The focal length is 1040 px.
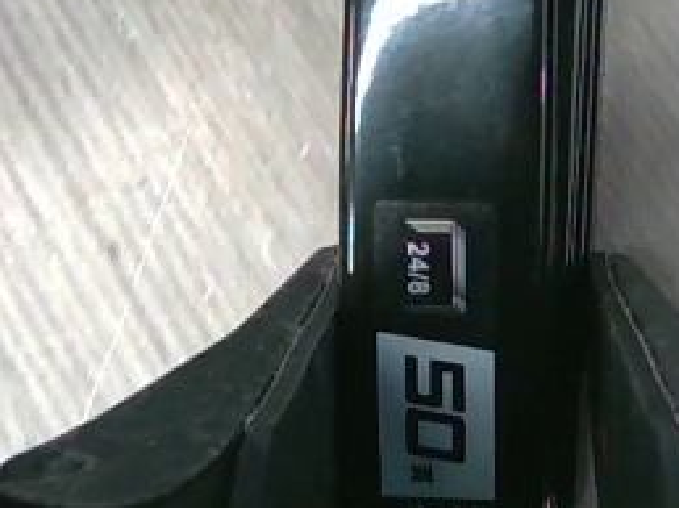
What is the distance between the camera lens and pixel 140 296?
0.167m

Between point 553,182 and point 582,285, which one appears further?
point 582,285

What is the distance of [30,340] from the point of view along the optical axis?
0.171 metres

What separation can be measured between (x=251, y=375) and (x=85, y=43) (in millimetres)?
91

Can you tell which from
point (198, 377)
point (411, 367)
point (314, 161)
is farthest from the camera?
point (314, 161)

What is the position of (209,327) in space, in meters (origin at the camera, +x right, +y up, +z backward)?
(-0.019, -0.011, -0.164)

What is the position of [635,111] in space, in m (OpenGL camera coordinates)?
(0.044, 0.021, -0.151)

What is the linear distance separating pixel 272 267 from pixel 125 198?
26mm

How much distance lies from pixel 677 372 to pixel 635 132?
0.064 m

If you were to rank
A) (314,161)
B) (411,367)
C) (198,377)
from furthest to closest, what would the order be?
(314,161)
(411,367)
(198,377)

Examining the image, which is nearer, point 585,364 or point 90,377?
point 585,364

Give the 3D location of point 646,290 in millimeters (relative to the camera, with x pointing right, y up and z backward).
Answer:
(37, -5, -121)

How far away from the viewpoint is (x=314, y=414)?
10.8cm

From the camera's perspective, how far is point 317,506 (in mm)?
111

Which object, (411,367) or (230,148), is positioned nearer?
(411,367)

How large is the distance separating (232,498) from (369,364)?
0.155 feet

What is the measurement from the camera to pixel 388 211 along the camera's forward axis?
120 mm

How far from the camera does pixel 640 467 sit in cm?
9.3

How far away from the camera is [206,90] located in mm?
167

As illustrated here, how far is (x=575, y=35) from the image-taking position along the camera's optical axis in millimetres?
115

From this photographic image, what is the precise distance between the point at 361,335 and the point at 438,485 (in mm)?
19

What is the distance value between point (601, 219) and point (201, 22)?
71mm

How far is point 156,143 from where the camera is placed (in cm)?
16.8
